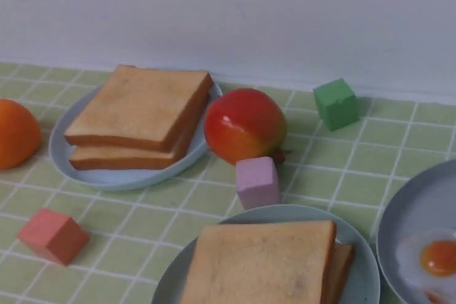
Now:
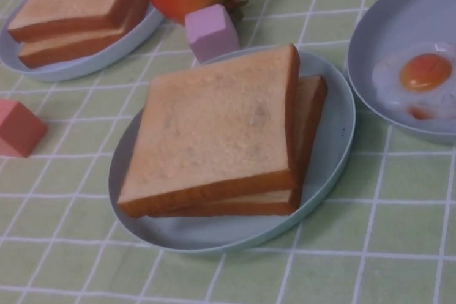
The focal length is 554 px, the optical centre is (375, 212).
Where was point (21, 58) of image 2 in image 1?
[71, 161]
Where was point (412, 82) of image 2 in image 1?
[431, 264]
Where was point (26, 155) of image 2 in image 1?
[66, 263]
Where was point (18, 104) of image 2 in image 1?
[69, 220]
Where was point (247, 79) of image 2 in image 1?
[289, 247]
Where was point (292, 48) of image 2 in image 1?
[332, 223]
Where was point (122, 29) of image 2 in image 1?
[172, 153]
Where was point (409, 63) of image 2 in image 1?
[430, 246]
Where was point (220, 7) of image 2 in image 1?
[269, 159]
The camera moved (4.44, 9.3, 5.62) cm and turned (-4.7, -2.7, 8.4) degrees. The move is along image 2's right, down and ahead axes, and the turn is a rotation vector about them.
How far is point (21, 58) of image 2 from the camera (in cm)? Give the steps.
In image 1: (71, 161)
Lens distortion: small
With the camera's turn undone = (71, 161) rotated by (4.7, 2.7, -8.4) degrees = (95, 159)
Disparity in y = 159 - 58 = 101 px
Pixels from centre = 159 - 212 = -53 px
Depth = (focal length * move down - pixels from centre * move ahead) / disparity = (554 * 9.3 - (-53) * 5.62) / 101 = (5152.2 - (-297.86)) / 101 = 5450.06 / 101 = 54.0 cm
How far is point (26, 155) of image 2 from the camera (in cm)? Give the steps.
In image 1: (66, 263)
Lens distortion: small
With the camera's turn undone = (66, 263) rotated by (4.7, 2.7, -8.4) degrees = (108, 258)
Disparity in y = 258 - 155 = 103 px
Pixels from centre = 258 - 212 = 46 px
Depth = (focal length * move down - pixels from centre * move ahead) / disparity = (554 * 9.3 - 46 * 5.62) / 103 = (5152.2 - 258.52) / 103 = 4893.68 / 103 = 47.5 cm
